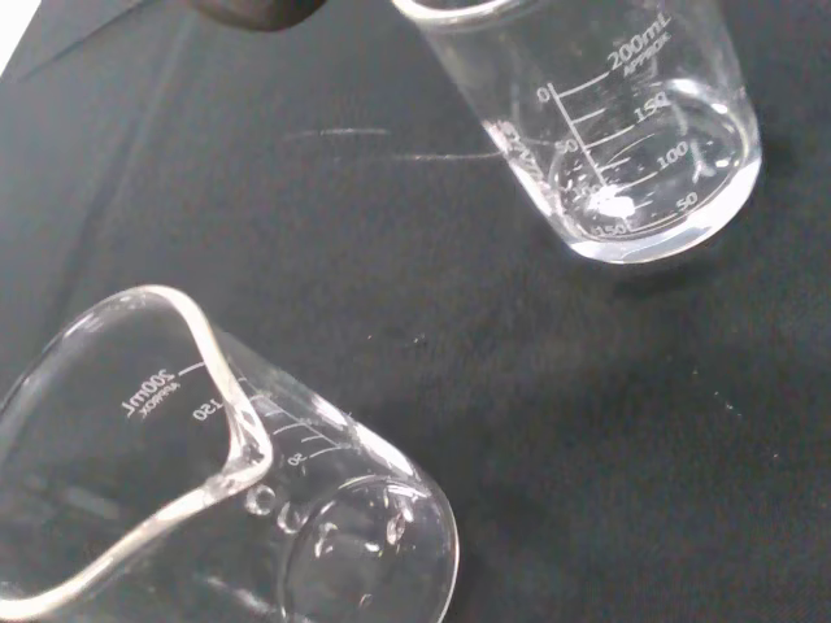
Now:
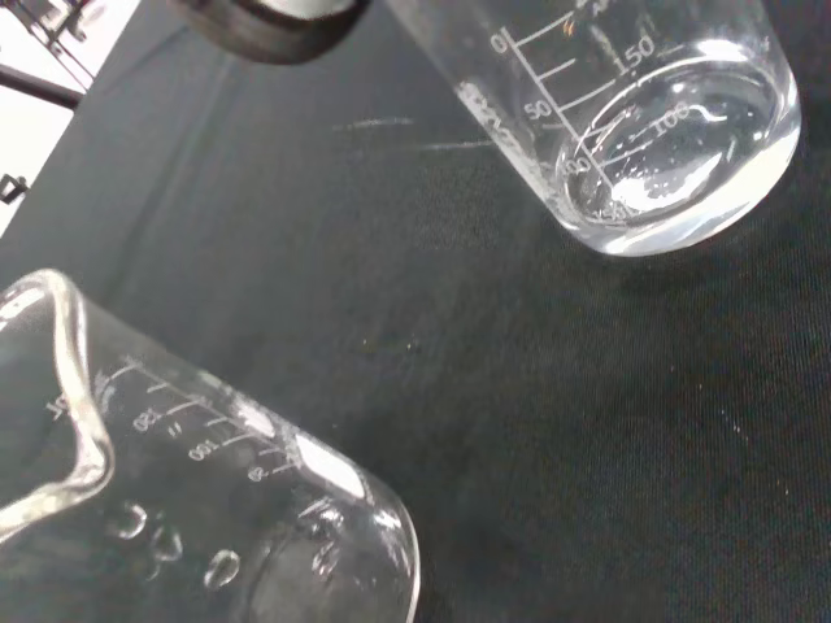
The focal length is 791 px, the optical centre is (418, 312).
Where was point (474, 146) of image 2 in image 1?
[456, 158]
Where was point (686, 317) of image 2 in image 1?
[676, 316]
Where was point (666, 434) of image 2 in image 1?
[669, 413]
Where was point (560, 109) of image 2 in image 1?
[585, 147]
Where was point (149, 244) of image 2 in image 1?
[104, 240]
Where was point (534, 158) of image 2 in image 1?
[553, 184]
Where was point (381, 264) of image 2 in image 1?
[375, 265]
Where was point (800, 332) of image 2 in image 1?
[773, 329]
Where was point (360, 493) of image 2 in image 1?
[409, 472]
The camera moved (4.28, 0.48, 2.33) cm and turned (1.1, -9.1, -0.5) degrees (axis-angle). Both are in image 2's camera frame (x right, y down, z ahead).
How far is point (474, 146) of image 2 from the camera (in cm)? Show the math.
In image 1: (456, 158)
Lens distortion: small
Corrected for the turn = (456, 158) rotated by (-1.1, 9.1, 0.5) degrees = (585, 172)
Disparity in x = 585 - 474 = 111 px
Pixels from centre = 585 - 418 = 167 px
Depth = (focal length · move right - pixels from centre · move ahead) / disparity = (791 · 4.28 - 167 · 2.33) / 111 = (3385.48 - 389.11) / 111 = 2996.37 / 111 = 27.0 cm
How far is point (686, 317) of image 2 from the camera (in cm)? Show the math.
In image 1: (676, 316)
Lens distortion: small
Corrected for the turn = (676, 316) rotated by (-1.1, 9.1, 0.5) degrees = (824, 335)
Disparity in x = 824 - 686 = 138 px
Pixels from centre = 824 - 418 = 406 px
Depth = (focal length · move right - pixels from centre · move ahead) / disparity = (791 · 4.28 - 406 · 2.33) / 138 = (3385.48 - 945.98) / 138 = 2439.5 / 138 = 17.7 cm
